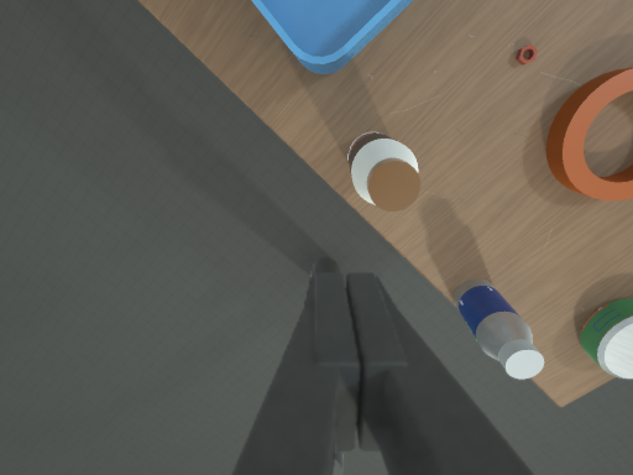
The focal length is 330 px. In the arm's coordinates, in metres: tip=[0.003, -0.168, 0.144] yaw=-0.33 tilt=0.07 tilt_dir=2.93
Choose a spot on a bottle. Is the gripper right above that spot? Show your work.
Bottle: pixel (387, 176)
Where the gripper would land: (339, 176)
Gap right in the image ≈ 0.026 m
Gap up in the image ≈ 0.026 m
Image right, in the arm's axes = (cos(yaw), sin(yaw)) = (cos(-0.33), sin(-0.33)) = (0.946, -0.324)
Image up, in the arm's axes = (-sin(yaw), cos(yaw)) = (0.324, 0.946)
Move = gap right * image right + gap up * image up = 0.026 * (0.946, -0.324) + 0.026 * (0.324, 0.946) = (0.033, 0.016) m
Target = tip + move = (0.003, -0.168) + (0.033, 0.016) = (0.036, -0.152) m
Length of the move = sqrt(0.033^2 + 0.016^2) = 0.037 m
Lined up (within 0.02 m)? 0.037 >= 0.02, so no
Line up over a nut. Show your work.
Nut: pixel (531, 57)
Where the gripper would land: (339, 176)
Gap right in the image ≈ 0.157 m
Gap up in the image ≈ 0.102 m
Image right, in the arm's axes = (cos(yaw), sin(yaw)) = (cos(-0.33), sin(-0.33)) = (0.946, -0.324)
Image up, in the arm's axes = (-sin(yaw), cos(yaw)) = (0.324, 0.946)
Move = gap right * image right + gap up * image up = 0.157 * (0.946, -0.324) + 0.102 * (0.324, 0.946) = (0.182, 0.046) m
Target = tip + move = (0.003, -0.168) + (0.182, 0.046) = (0.185, -0.122) m
Length of the move = sqrt(0.182^2 + 0.046^2) = 0.188 m
Lined up before the move (within 0.02 m)? 0.188 >= 0.02, so no
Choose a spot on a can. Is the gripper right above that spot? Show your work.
Can: pixel (611, 338)
Where the gripper would land: (339, 176)
Gap right in the image ≈ 0.280 m
Gap up in the image ≈ -0.154 m
Image right, in the arm's axes = (cos(yaw), sin(yaw)) = (cos(-0.33), sin(-0.33)) = (0.946, -0.324)
Image up, in the arm's axes = (-sin(yaw), cos(yaw)) = (0.324, 0.946)
Move = gap right * image right + gap up * image up = 0.280 * (0.946, -0.324) + (-0.154) * (0.324, 0.946) = (0.215, -0.236) m
Target = tip + move = (0.003, -0.168) + (0.215, -0.236) = (0.218, -0.404) m
Length of the move = sqrt(0.215^2 + (-0.236)^2) = 0.319 m
Lined up (within 0.02 m)? 0.319 >= 0.02, so no
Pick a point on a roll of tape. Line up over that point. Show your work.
Roll of tape: pixel (573, 134)
Where the gripper would land: (339, 176)
Gap right in the image ≈ 0.196 m
Gap up in the image ≈ 0.043 m
Image right, in the arm's axes = (cos(yaw), sin(yaw)) = (cos(-0.33), sin(-0.33)) = (0.946, -0.324)
Image up, in the arm's axes = (-sin(yaw), cos(yaw)) = (0.324, 0.946)
Move = gap right * image right + gap up * image up = 0.196 * (0.946, -0.324) + 0.043 * (0.324, 0.946) = (0.199, -0.023) m
Target = tip + move = (0.003, -0.168) + (0.199, -0.023) = (0.202, -0.191) m
Length of the move = sqrt(0.199^2 + (-0.023)^2) = 0.200 m
Lined up before the move (within 0.02 m)? 0.200 >= 0.02, so no
